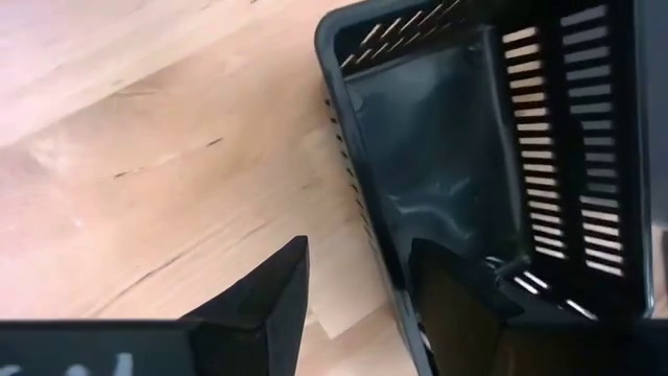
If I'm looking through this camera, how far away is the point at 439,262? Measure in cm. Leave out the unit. 8.5
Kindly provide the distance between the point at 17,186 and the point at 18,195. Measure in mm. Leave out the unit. 3
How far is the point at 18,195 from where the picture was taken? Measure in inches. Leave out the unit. 4.3
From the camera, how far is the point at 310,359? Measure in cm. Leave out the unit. 15.6
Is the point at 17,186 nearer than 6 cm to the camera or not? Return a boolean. False
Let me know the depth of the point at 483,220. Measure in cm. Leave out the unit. 16.4
